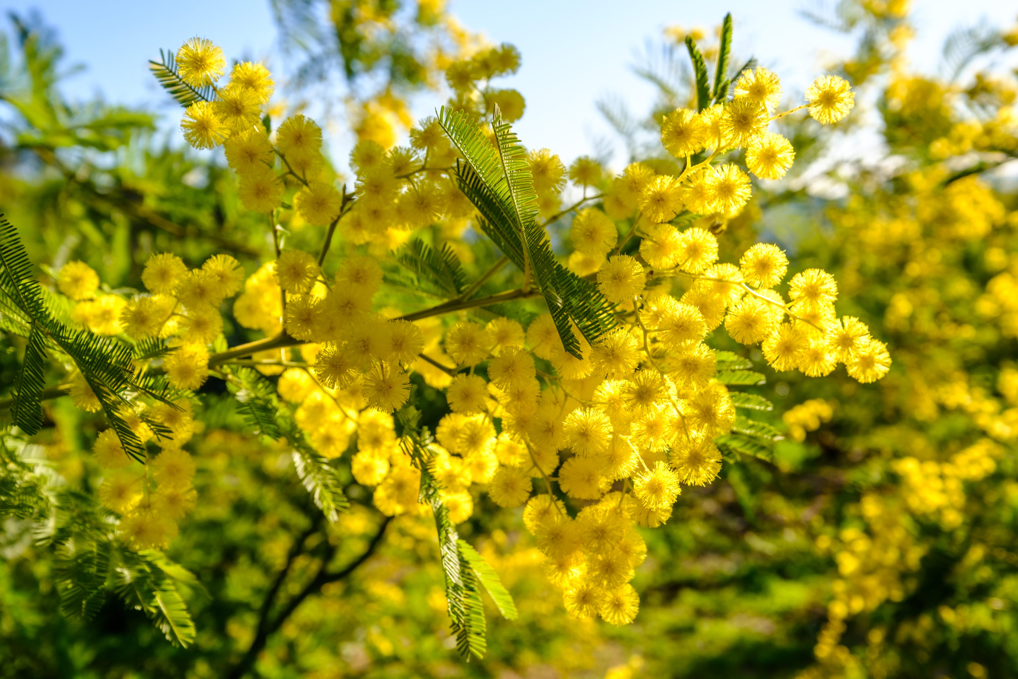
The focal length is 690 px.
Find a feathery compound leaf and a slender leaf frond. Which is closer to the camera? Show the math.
Feathery compound leaf: at (521, 227), depth ≈ 11.3 cm
Slender leaf frond: at (723, 60), depth ≈ 13.6 cm
Comparison: 11.3 < 13.6
Answer: feathery compound leaf
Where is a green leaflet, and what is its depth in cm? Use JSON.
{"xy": [447, 547], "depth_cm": 13.0}
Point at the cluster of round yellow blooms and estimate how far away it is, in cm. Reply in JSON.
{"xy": [500, 362], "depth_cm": 12.1}
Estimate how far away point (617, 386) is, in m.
0.119
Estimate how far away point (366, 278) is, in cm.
12.5
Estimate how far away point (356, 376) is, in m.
0.120
